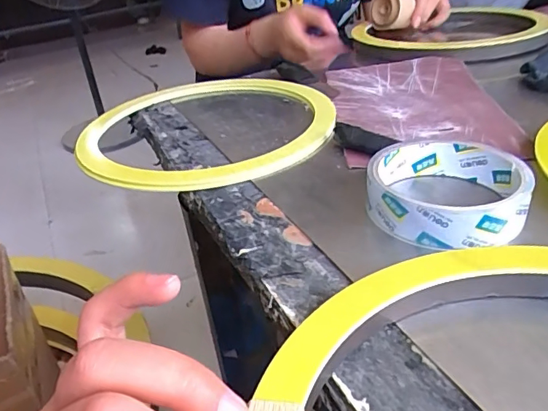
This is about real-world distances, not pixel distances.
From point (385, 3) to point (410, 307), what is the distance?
0.52 m

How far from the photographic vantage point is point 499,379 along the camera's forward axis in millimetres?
192

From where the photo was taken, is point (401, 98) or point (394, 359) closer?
point (394, 359)

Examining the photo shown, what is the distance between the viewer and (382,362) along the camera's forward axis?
202 millimetres

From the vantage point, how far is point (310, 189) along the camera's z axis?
1.076ft

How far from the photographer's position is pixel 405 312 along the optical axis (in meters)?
0.22

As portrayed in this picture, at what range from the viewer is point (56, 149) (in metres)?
2.16

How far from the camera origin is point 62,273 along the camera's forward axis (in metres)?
1.05

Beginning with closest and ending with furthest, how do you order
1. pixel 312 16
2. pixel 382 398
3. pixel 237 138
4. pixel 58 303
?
1. pixel 382 398
2. pixel 237 138
3. pixel 312 16
4. pixel 58 303

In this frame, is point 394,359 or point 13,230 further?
point 13,230

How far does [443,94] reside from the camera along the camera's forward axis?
44.7 cm

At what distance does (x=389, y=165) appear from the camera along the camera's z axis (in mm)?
309

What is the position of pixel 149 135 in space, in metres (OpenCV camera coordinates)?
(-0.112, -0.063, 0.431)

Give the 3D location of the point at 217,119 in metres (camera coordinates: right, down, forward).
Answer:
(-0.052, -0.079, 0.440)

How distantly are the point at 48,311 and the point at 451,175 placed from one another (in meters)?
1.01

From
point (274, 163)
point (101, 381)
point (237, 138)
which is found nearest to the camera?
point (101, 381)

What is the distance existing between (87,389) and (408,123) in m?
0.34

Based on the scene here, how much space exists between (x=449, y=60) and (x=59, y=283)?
92.1cm

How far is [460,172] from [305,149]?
0.368 ft

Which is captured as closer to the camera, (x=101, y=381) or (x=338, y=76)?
(x=101, y=381)

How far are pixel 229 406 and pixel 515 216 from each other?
18.8 cm

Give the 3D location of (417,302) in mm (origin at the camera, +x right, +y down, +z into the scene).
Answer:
(64, 43, 220)

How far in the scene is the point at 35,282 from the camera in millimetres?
1066
